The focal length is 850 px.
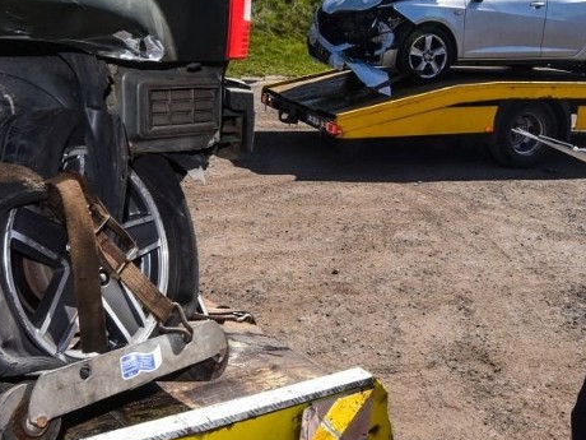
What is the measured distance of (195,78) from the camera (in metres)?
2.55

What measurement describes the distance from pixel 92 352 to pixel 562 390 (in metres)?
2.80

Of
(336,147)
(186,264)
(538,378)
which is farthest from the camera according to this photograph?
(336,147)

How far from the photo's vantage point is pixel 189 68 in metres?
2.54

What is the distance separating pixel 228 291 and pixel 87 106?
2.93 metres

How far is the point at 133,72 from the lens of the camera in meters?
2.45

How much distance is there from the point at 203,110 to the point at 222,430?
3.32 ft

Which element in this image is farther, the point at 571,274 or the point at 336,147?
the point at 336,147

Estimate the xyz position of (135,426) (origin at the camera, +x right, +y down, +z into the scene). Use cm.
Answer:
(-35, 46, 197)

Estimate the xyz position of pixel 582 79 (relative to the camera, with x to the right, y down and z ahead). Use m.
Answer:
(3.37, -1.63, 9.67)

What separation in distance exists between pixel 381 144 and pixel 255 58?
683 cm

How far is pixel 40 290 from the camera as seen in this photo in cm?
235

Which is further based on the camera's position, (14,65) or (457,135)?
(457,135)

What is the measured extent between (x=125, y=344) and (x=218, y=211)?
15.0 ft

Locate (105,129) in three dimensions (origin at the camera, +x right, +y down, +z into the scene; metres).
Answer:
(-0.52, -0.25, 2.42)

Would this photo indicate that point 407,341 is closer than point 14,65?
No

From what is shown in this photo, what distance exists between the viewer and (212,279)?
17.8 ft

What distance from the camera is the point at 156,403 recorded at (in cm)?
223

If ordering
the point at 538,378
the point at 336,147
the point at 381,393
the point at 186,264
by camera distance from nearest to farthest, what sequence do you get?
the point at 381,393, the point at 186,264, the point at 538,378, the point at 336,147

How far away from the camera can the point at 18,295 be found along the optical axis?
2206mm

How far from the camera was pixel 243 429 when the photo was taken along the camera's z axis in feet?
6.67

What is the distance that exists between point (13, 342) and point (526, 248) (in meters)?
4.94

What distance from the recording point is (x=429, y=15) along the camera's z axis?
8.51 metres
